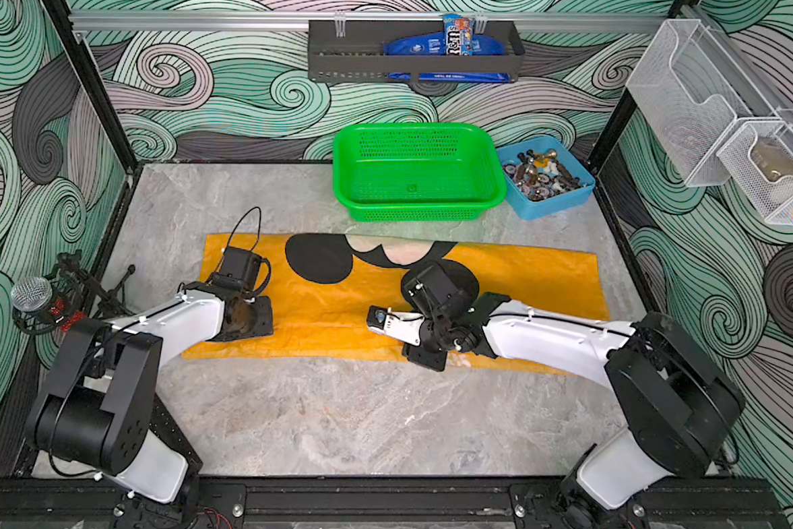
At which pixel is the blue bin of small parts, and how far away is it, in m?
(543, 176), 1.199 m
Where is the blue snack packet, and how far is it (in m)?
(459, 36), 0.915 m
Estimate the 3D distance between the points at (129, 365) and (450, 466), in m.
0.572
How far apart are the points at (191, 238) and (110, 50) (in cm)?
43.3
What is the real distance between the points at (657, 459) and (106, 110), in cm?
116.0
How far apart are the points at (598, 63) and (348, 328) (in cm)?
78.1
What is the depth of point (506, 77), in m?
0.911
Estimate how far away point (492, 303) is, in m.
0.661
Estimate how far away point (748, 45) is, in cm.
81.3
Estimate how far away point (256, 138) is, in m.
1.233
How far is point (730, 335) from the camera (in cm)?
85.7
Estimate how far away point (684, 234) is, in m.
0.966
